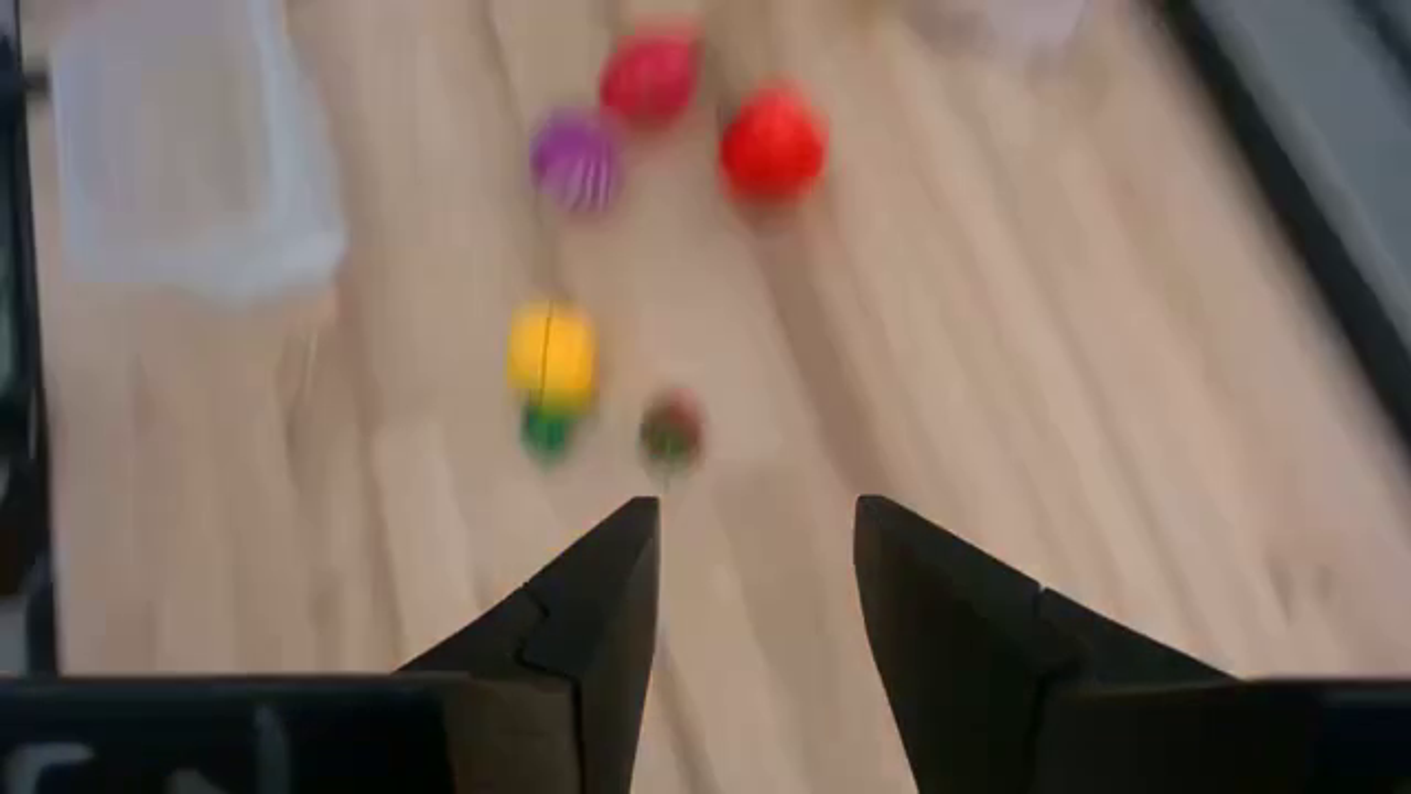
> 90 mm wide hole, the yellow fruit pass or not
Yes.
